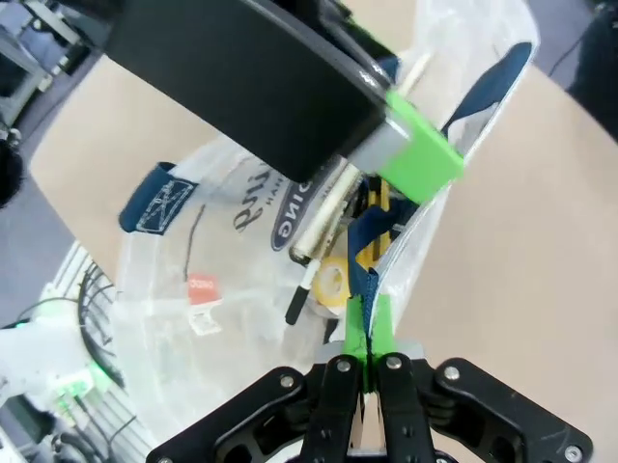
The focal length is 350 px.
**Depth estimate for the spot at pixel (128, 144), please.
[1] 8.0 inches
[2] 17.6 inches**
2

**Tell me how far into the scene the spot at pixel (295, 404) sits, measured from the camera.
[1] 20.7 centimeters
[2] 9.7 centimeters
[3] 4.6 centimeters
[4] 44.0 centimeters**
2

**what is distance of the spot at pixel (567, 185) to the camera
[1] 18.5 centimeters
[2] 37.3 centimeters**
2

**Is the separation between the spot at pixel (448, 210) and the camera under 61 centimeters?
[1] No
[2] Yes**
2

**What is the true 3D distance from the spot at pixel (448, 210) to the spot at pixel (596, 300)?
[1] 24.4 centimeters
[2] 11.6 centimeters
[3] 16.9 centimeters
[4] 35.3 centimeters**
1

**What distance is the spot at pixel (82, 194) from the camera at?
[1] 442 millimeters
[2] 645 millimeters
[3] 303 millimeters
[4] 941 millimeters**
1

